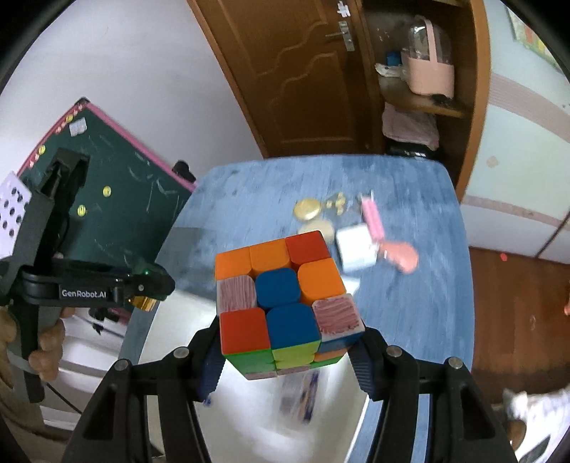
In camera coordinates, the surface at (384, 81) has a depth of 65.6 cm.
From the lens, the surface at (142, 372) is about 6.3 cm away.
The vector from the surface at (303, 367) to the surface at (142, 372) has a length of 7.8 cm.
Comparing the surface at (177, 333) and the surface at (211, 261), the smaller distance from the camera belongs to the surface at (177, 333).
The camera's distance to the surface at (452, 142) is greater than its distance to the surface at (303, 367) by 49.7 cm.
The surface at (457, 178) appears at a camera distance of 61.1 cm.
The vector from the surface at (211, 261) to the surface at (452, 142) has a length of 93.2 cm.
